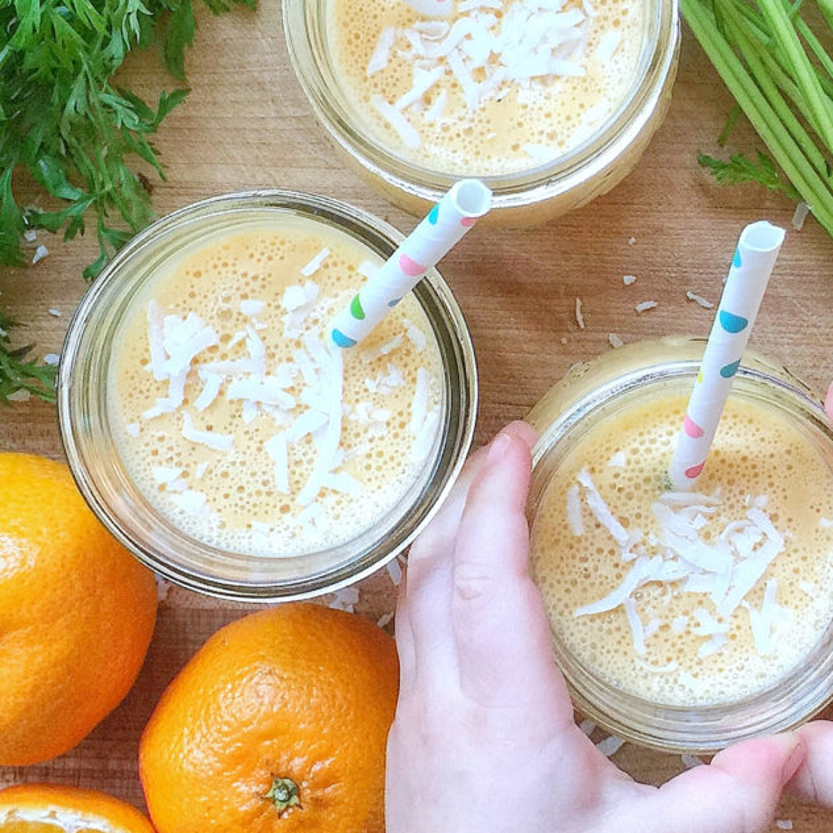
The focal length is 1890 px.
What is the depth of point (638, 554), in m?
0.401
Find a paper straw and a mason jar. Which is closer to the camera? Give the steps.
Paper straw: at (725, 348), depth ≈ 33.5 cm
Mason jar: at (113, 441), depth ≈ 40.1 cm
Depths: 33.5 < 40.1
Closer: paper straw
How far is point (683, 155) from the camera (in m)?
0.436
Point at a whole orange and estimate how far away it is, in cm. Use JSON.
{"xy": [274, 728], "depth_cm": 39.5}
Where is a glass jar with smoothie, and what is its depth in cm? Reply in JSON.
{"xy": [261, 398], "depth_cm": 39.7}
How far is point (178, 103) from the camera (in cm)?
41.9
